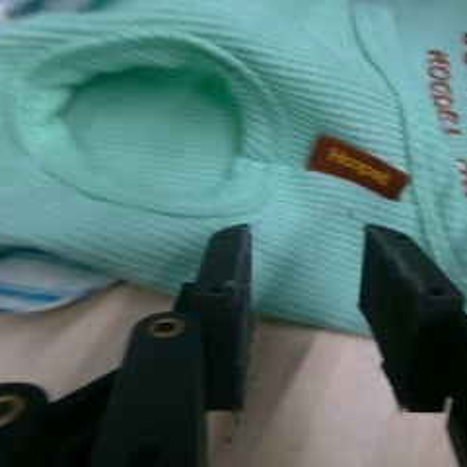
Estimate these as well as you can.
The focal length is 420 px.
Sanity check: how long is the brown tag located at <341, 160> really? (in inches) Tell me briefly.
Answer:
Roughly 1.1 inches.
